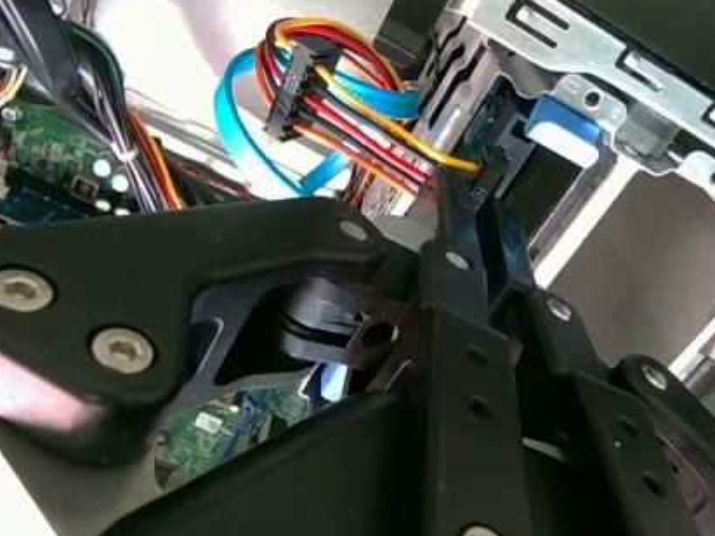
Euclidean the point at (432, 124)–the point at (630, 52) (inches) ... 2.8
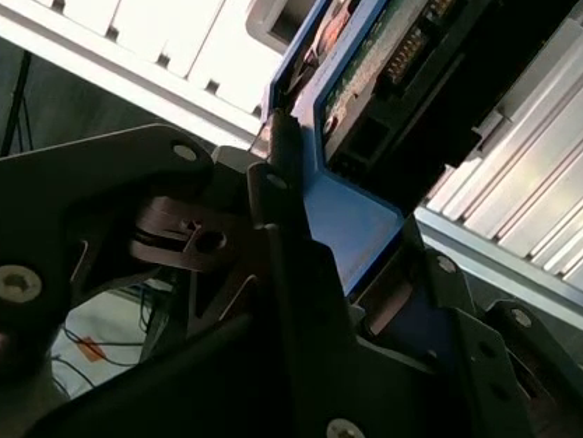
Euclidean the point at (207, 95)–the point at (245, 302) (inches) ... 13.7
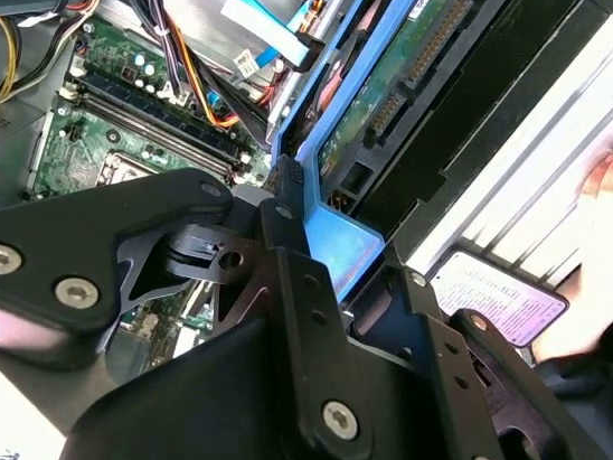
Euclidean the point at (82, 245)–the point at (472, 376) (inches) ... 3.1
